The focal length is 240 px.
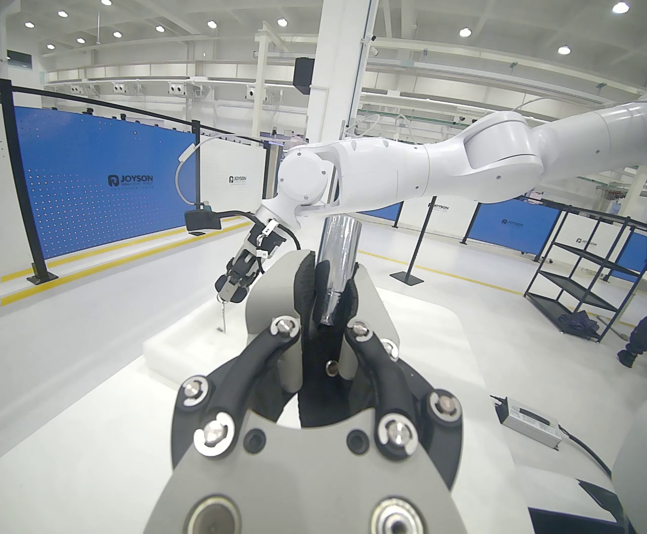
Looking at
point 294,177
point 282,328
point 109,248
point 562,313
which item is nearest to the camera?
point 282,328

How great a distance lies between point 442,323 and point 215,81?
264.16 inches

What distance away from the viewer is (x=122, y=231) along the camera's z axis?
2.004m

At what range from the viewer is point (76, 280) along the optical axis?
1.600 m

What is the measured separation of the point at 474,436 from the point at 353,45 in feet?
18.324

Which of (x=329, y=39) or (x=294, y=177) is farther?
(x=329, y=39)

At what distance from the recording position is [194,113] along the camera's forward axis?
5.430 metres

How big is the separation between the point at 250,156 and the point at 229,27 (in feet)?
13.021

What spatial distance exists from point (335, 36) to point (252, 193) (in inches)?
127.61

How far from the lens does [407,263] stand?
3.122 metres

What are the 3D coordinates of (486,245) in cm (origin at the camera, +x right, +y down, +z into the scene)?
(360.1, -53.0, 479.7)

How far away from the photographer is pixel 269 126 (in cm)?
542.0

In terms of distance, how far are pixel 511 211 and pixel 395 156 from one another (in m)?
5.568

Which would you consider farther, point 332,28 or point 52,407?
point 332,28

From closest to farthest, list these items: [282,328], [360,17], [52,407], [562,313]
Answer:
1. [282,328]
2. [52,407]
3. [562,313]
4. [360,17]

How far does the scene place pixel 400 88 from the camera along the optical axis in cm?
515.7

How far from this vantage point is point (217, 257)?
234.4 centimetres

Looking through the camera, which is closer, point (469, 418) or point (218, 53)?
point (469, 418)

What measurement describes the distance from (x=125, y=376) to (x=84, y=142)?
6.621ft

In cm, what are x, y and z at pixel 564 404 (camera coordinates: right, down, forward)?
(147.5, 76.7, 126.4)

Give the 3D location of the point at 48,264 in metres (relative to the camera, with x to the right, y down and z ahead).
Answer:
(-1.927, -0.055, 1.656)

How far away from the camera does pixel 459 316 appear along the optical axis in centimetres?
205.4

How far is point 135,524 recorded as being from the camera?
8.12 inches
